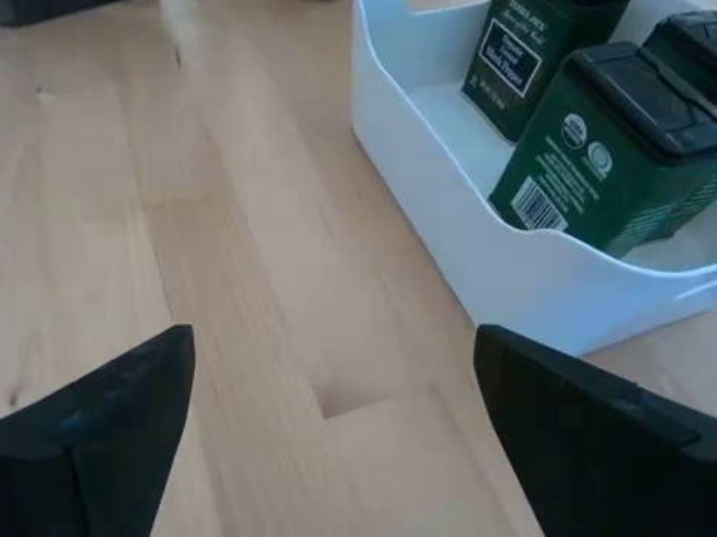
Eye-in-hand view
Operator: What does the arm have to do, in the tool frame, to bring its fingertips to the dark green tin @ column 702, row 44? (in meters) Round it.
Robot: right: 0.14, up: 0.07 and forward: 0.11
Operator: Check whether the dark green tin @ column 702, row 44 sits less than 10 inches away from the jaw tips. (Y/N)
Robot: Y
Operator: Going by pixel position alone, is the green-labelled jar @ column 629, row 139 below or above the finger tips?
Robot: above
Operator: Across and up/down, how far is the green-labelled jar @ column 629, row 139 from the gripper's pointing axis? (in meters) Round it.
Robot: right: 0.10 and up: 0.04
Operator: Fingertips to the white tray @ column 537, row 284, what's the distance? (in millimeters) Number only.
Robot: 87
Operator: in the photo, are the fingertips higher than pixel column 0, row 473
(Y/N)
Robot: Y
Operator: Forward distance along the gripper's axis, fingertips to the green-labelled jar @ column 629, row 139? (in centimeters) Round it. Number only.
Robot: 7
